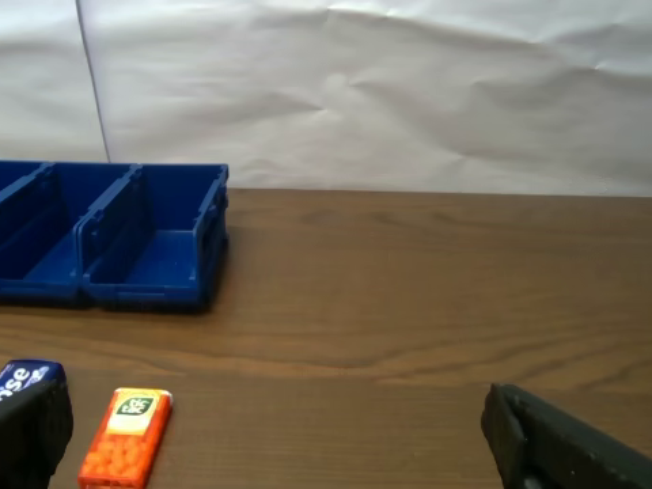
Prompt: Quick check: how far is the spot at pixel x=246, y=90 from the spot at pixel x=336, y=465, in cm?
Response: 45.3 centimeters

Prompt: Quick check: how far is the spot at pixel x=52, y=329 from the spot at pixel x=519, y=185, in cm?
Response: 57.4 centimeters

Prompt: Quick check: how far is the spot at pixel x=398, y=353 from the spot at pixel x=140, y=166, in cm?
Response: 30.3 centimeters

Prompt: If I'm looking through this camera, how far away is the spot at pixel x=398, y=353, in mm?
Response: 342 millimeters

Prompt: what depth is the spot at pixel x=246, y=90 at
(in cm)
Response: 55.7 centimeters

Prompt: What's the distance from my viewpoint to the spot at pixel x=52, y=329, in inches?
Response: 13.5 inches

